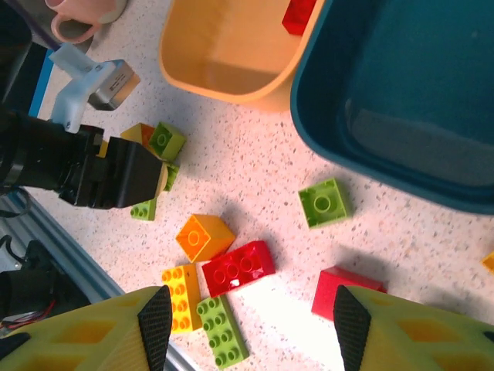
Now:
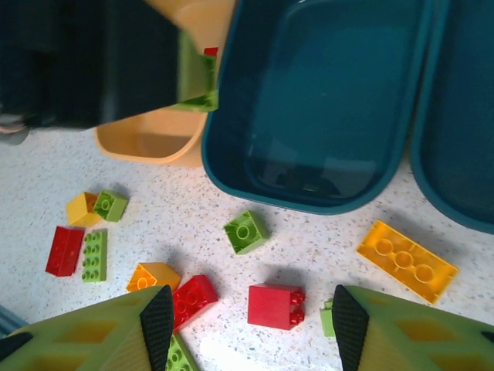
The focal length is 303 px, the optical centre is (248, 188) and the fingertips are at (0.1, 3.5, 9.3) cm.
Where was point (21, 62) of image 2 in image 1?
out of view
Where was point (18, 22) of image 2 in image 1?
out of view
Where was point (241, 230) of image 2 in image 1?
[319, 200]
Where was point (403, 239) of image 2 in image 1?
out of view
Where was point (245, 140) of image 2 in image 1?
[345, 88]
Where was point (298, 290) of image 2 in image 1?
[378, 286]
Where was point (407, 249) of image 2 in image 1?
out of view
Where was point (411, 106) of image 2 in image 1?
out of view
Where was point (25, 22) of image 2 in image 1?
out of view
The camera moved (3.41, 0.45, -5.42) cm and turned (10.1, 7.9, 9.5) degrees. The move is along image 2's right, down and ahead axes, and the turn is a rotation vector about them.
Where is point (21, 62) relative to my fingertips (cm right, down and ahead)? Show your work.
Match in image 1: out of view, so can't triangulate
Estimated depth ≈ 9.6 cm
Right of the camera = (x - centre x) × depth / focal length = (21 - 248) × 9.6 / 303 = -7.2 cm
Down from the camera = (y - centre y) × depth / focal length = (62 - 188) × 9.6 / 303 = -4.0 cm
From the fingertips = (right, down, depth) - fingertips = (-7.2, -4.0, 9.6) - (0.1, 3.5, 9.3) = (-7.3, -7.5, 0.3) cm
Between the fingers? no
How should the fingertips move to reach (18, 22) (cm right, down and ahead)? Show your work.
Match in image 1: out of view, so can't triangulate
Estimated depth ≈ 9.3 cm
Right of the camera = (x - centre x) × depth / focal length = (18 - 248) × 9.3 / 303 = -7.1 cm
Down from the camera = (y - centre y) × depth / focal length = (22 - 188) × 9.3 / 303 = -5.1 cm
From the fingertips = (right, down, depth) - fingertips = (-7.1, -5.1, 9.3) - (0.1, 3.5, 9.3) = (-7.2, -8.6, 0.0) cm
Between the fingers? no
